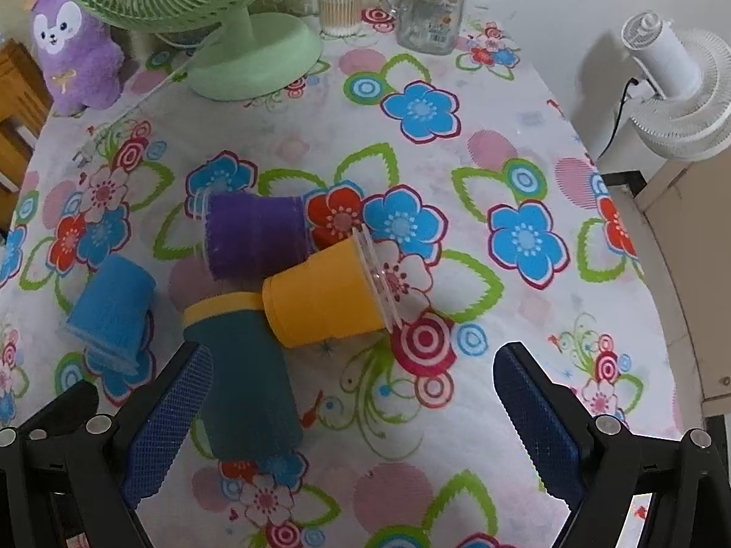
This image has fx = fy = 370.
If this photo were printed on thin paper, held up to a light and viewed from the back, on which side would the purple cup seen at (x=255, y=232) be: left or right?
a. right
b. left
a. right
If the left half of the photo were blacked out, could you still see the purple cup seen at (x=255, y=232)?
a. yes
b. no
b. no
